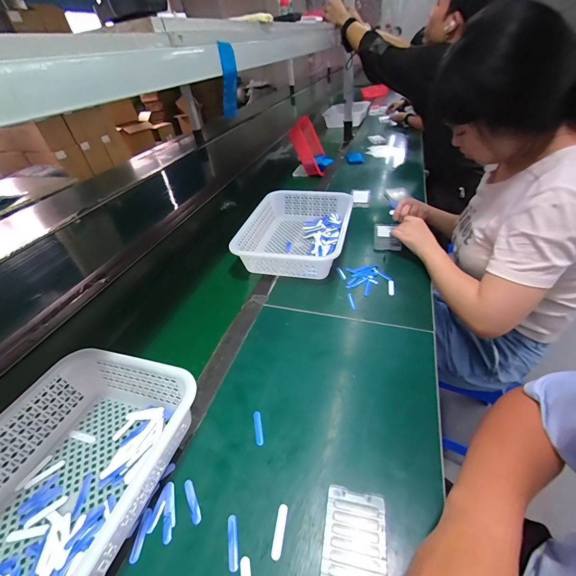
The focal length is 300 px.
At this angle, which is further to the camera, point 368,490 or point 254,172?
point 254,172

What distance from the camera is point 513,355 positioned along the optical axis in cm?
68.5

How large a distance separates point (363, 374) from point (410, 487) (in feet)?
0.56

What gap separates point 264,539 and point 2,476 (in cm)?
37.6

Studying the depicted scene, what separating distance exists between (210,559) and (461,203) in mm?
1396

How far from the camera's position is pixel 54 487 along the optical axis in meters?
0.41

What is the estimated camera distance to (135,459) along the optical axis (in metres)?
0.42

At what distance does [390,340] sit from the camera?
0.56 m

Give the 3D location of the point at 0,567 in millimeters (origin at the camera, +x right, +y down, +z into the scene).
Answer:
(-339, 330, 350)

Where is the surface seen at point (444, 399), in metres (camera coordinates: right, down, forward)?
(0.568, 0.404, 1.075)

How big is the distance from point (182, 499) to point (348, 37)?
1509 mm

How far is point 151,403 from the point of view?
48.7 cm

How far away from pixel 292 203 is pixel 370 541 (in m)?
0.83

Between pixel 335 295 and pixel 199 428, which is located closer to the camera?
pixel 199 428

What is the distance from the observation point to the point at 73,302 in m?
0.73

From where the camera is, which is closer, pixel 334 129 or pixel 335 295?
pixel 335 295

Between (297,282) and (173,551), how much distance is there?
19.99 inches

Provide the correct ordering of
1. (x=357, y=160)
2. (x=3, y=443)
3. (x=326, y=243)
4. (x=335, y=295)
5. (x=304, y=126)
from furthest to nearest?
(x=357, y=160) → (x=304, y=126) → (x=326, y=243) → (x=335, y=295) → (x=3, y=443)

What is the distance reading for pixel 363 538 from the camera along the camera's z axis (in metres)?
0.33

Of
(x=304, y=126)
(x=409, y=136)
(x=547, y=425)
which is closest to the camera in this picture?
(x=547, y=425)

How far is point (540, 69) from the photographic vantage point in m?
0.51

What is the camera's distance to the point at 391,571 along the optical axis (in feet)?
1.00

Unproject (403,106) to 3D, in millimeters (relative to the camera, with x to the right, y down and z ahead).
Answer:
(791, -1242, 2033)
